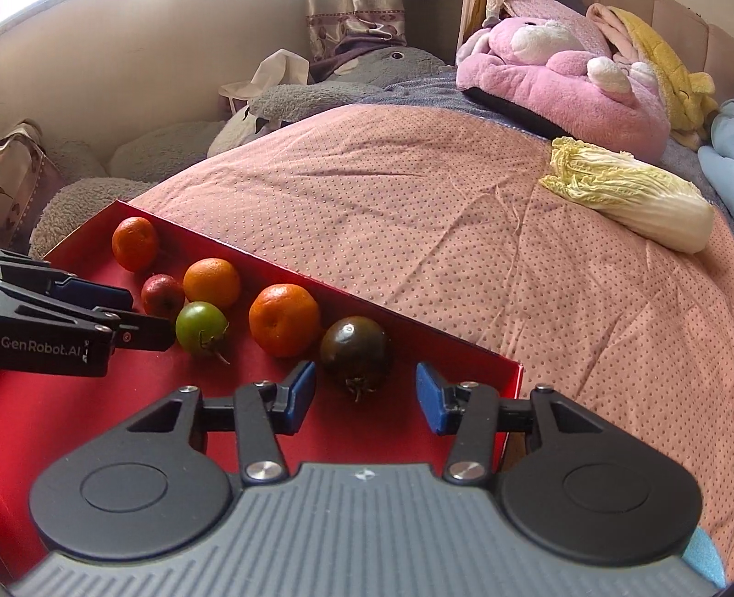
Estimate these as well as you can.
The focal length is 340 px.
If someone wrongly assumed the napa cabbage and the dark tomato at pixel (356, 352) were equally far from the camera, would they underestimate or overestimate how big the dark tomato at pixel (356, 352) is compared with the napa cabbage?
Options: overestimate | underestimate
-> overestimate
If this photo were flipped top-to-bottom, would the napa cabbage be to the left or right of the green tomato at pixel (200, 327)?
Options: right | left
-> right
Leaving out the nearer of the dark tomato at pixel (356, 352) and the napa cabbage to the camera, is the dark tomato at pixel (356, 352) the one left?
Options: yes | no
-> no
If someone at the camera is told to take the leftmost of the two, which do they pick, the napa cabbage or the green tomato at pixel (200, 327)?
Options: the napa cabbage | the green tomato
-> the green tomato
